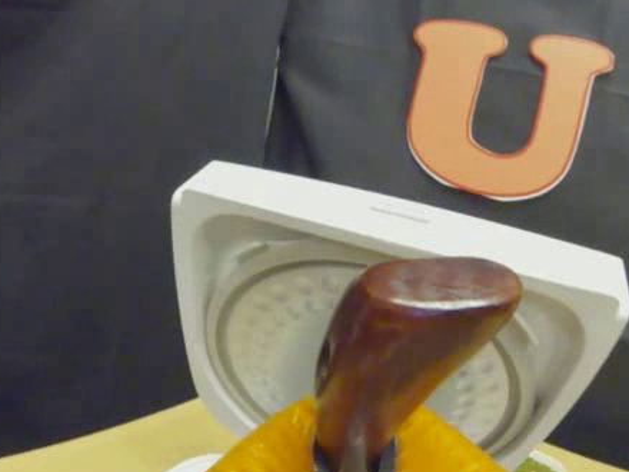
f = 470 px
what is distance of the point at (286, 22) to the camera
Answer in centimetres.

78.7 centimetres

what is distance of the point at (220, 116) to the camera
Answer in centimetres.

77.6 centimetres

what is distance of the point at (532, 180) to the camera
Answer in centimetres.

64.2 centimetres

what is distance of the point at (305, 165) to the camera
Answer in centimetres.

85.0 centimetres

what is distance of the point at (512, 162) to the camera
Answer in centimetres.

65.6 centimetres

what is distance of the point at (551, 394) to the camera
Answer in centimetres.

19.1 centimetres

